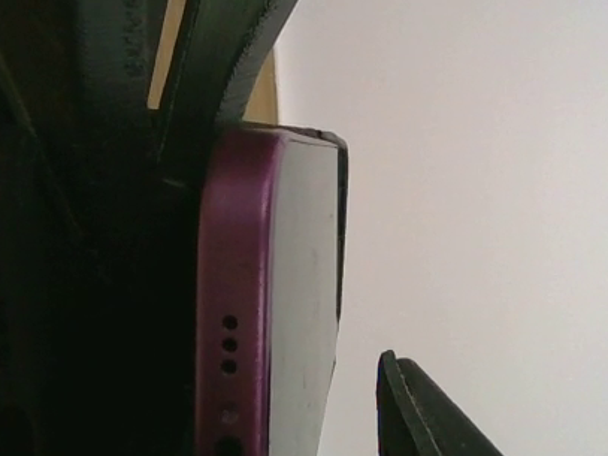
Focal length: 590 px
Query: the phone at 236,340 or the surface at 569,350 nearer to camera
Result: the phone at 236,340
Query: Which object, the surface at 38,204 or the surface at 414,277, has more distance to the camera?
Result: the surface at 414,277
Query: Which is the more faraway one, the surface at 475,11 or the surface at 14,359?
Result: the surface at 475,11
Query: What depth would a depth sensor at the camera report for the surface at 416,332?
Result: 20.9 in
